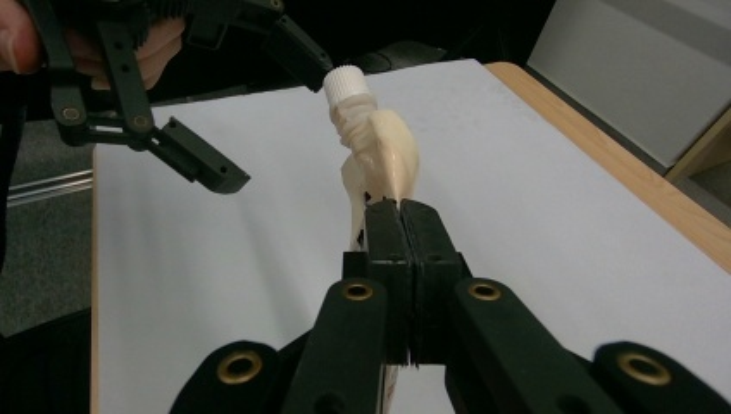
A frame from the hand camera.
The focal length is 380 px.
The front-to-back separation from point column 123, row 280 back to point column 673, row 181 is 1.03 meters.
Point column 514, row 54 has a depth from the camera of 1.55 meters.
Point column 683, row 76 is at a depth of 1.16 meters.
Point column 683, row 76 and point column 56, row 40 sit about 1.55 meters from each other.
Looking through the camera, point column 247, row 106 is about 0.44 meters away.
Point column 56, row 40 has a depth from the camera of 0.14 meters.
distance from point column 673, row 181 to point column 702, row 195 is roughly 0.10 meters
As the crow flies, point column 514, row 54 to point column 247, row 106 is 1.43 meters.
